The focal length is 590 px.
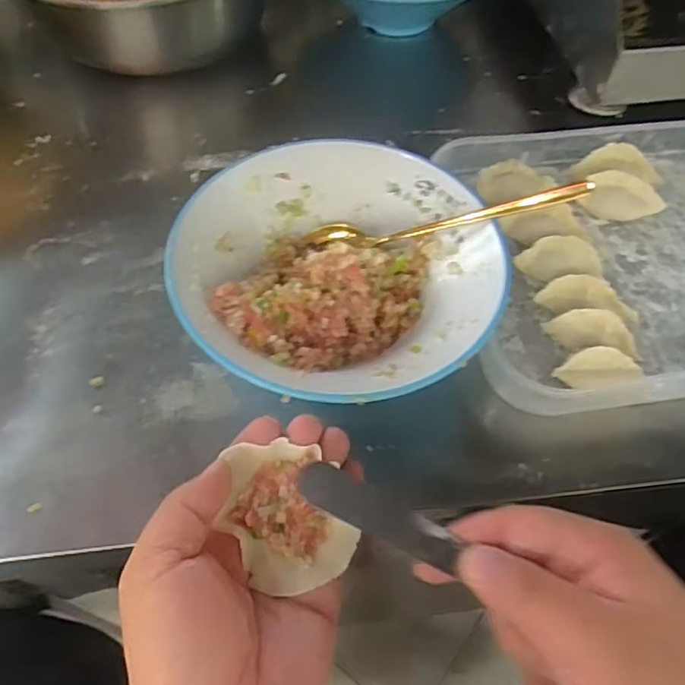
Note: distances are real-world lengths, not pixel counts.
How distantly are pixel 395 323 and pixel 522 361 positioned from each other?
0.299ft

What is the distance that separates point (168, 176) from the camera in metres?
0.473

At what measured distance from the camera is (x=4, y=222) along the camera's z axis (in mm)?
437

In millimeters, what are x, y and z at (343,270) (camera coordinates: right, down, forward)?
(1, -44, 358)

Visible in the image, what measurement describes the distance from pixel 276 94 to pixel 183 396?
45.5cm

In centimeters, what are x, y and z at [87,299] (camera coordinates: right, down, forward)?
(-17.6, -3.0, 40.4)

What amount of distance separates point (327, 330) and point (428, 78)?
469mm

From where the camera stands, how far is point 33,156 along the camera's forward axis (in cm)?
48.5

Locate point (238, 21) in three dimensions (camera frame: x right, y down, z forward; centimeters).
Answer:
(-10.0, -31.0, 56.6)

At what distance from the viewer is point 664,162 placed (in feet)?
1.534

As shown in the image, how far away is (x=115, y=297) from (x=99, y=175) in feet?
0.421

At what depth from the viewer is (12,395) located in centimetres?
36.2

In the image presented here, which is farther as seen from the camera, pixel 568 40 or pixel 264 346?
pixel 568 40

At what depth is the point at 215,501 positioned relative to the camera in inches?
10.41

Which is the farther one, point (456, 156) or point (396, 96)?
point (396, 96)

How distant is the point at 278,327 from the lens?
340 millimetres

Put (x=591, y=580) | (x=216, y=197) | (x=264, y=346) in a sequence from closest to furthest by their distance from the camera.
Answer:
(x=591, y=580) → (x=264, y=346) → (x=216, y=197)

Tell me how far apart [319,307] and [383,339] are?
4.6 cm

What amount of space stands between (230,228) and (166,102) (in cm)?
29.3

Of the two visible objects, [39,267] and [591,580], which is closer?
[591,580]

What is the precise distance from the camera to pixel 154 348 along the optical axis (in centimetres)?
38.6

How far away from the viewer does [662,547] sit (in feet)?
1.974

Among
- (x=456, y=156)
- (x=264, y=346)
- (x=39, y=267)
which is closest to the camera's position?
(x=264, y=346)
